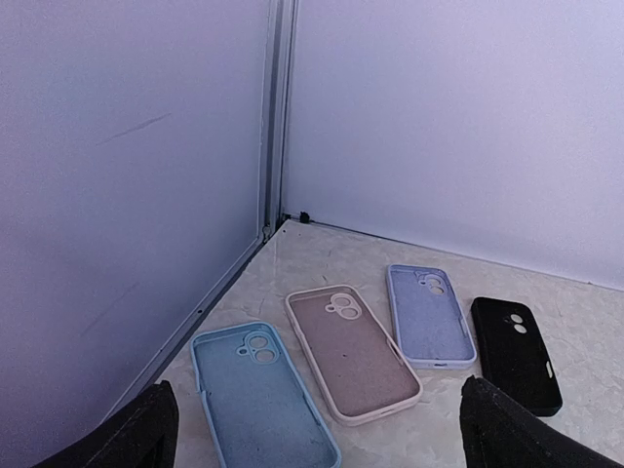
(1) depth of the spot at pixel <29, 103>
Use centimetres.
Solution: 13.5
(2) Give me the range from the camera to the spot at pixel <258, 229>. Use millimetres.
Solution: 506
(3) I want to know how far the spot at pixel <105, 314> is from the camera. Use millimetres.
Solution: 235
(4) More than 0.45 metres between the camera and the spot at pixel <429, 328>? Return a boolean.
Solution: False
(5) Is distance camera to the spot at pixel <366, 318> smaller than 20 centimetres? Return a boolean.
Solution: False
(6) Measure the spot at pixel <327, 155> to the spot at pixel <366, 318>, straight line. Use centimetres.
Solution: 23.8
